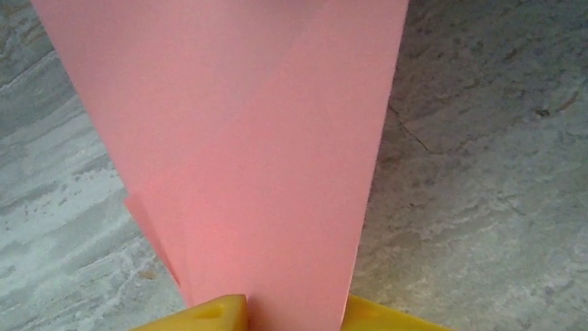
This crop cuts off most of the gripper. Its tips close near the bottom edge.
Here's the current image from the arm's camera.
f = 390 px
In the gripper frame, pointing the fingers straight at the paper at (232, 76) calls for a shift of 1.3 centimetres to the left and 5.1 centimetres up.
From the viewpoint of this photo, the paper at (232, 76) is 9.8 centimetres away.
